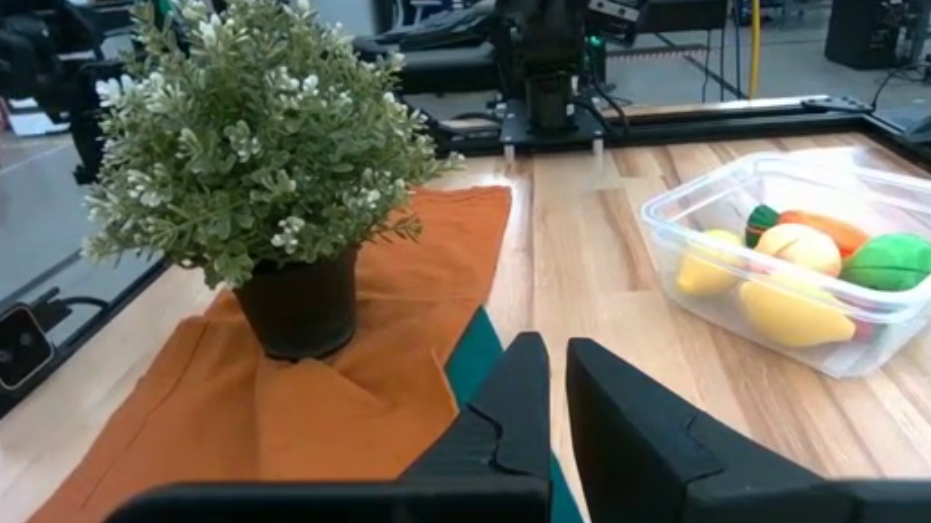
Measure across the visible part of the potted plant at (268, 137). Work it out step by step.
Physical span ~ 14.0 cm
Edges: (197, 266), (330, 27)
Apparent span = sqrt((330 - 197)**2 + (266 - 27)**2) = 274 px
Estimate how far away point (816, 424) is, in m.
0.299
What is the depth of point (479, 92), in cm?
105.2
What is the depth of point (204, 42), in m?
0.272
